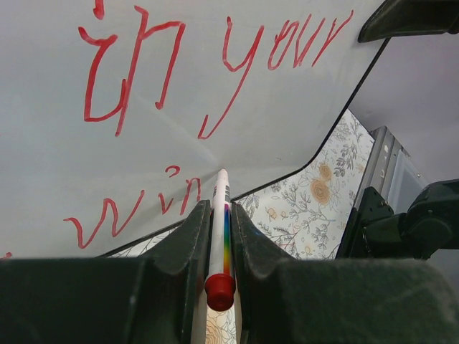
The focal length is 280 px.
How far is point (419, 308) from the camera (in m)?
0.031
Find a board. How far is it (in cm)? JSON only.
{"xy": [131, 98], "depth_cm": 12.6}
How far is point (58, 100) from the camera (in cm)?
10.7
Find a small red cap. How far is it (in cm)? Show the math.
Location: (220, 286)
Edge pixels: (219, 274), (219, 311)
Size in the image = 311 − 274 = 37 px
Actual size ≈ 1.1 cm
Distance = focal length × actual size / size in the image = 280 × 1.1 / 37 = 8.3 cm
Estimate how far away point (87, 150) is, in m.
0.134
